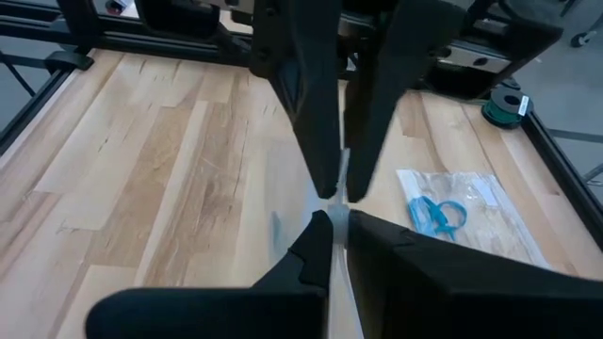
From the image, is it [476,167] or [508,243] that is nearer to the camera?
[508,243]

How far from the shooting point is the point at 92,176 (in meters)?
0.34

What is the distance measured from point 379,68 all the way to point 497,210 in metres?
0.37

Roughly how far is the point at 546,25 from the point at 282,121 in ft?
1.09

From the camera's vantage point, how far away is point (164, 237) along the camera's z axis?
305 mm

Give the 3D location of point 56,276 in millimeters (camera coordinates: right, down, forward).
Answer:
(-220, 94, 269)

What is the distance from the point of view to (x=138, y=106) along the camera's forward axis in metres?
0.41

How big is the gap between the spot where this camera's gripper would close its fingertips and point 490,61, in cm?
11.6

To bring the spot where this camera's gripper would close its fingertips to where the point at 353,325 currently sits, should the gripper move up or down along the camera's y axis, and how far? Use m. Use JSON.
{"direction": "down", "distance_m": 0.124}

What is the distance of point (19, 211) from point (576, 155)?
7.261 ft

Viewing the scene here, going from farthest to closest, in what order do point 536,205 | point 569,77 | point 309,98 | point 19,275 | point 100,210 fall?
point 569,77 > point 536,205 > point 100,210 > point 19,275 > point 309,98

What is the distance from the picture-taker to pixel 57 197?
1.031 feet

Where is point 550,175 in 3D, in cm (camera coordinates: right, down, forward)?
(37.0, 0.6, 45.1)

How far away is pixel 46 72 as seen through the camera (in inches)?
16.95

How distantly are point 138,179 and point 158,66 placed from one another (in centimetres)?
21.9

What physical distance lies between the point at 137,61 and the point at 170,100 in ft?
0.35

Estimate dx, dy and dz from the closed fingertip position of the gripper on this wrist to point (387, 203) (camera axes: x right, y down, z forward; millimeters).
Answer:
(93, 21, 263)

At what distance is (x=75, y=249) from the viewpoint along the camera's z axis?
0.937ft

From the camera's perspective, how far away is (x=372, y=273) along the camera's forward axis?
0.07 m

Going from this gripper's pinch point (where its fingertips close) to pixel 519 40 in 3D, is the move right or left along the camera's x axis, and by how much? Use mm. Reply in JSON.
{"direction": "right", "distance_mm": 91}

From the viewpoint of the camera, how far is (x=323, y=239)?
80 millimetres

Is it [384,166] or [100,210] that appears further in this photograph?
[384,166]

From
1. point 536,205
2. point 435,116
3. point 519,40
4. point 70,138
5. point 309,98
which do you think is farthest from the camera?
point 435,116

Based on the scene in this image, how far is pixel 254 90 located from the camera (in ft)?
1.54

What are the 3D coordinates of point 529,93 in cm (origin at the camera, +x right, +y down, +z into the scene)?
(149.2, -51.3, 199.3)

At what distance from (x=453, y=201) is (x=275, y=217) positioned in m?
0.23
